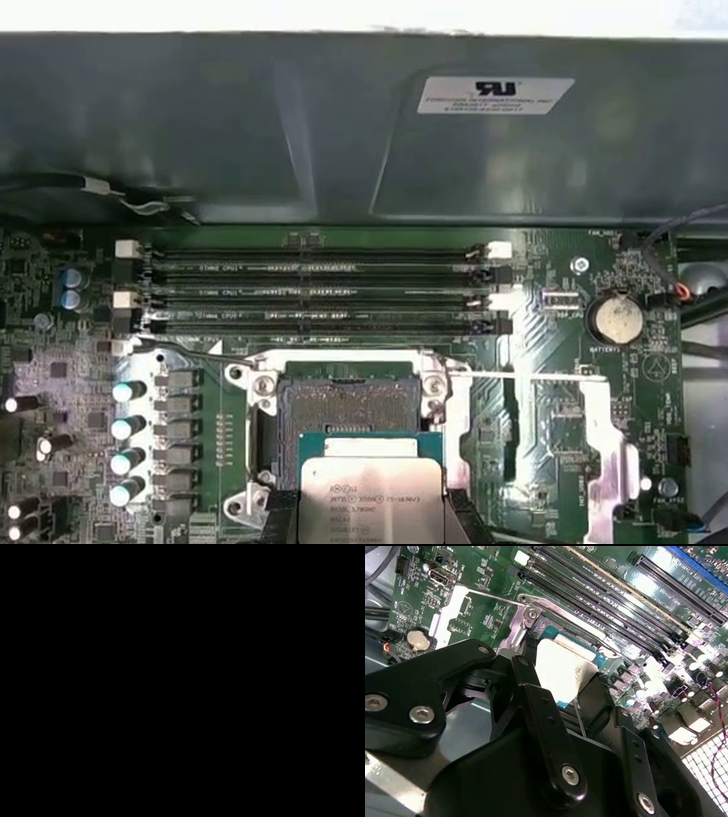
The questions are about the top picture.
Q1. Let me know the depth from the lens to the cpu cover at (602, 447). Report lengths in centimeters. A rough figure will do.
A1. 17 centimeters

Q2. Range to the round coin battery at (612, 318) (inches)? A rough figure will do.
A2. 8 inches

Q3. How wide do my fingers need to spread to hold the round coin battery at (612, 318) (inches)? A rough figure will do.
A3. 1 inch

